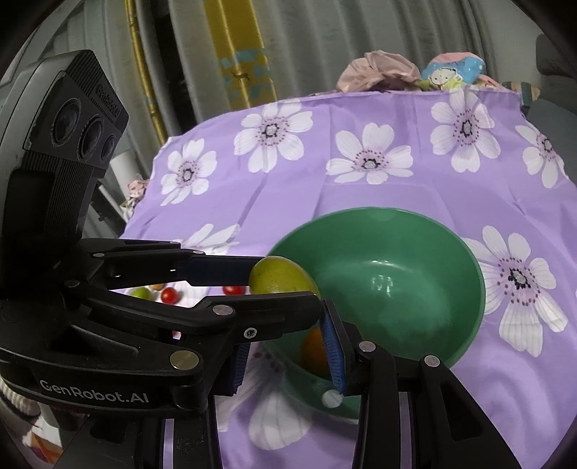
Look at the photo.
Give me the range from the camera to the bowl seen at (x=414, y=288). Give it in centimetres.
22.6cm.
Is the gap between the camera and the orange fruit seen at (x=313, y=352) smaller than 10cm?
Nope.
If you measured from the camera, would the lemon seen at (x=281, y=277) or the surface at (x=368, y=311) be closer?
The lemon seen at (x=281, y=277).
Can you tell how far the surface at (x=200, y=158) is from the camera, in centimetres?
66.4cm.
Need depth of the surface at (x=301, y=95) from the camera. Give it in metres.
0.885m.
